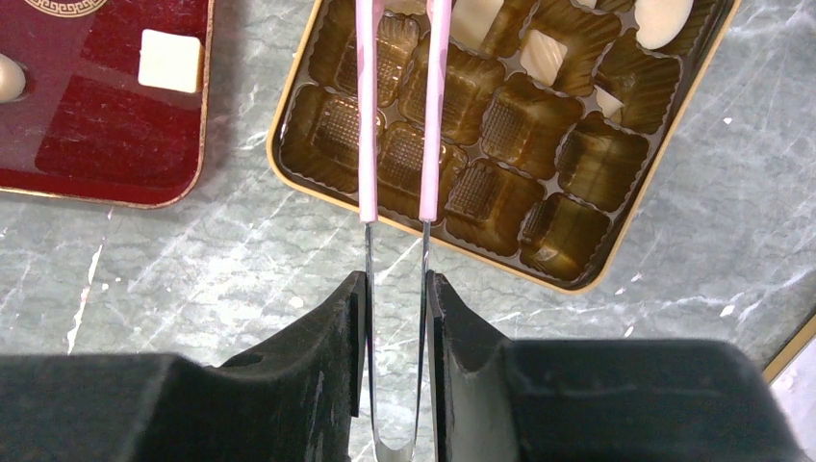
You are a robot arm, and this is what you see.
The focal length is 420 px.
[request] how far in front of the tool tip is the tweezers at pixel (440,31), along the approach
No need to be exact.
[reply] Something like 0.06 m.
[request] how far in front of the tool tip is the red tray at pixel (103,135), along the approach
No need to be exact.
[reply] Something like 0.10 m.
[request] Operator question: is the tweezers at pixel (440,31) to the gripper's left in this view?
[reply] no
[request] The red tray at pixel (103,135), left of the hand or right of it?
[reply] Left!
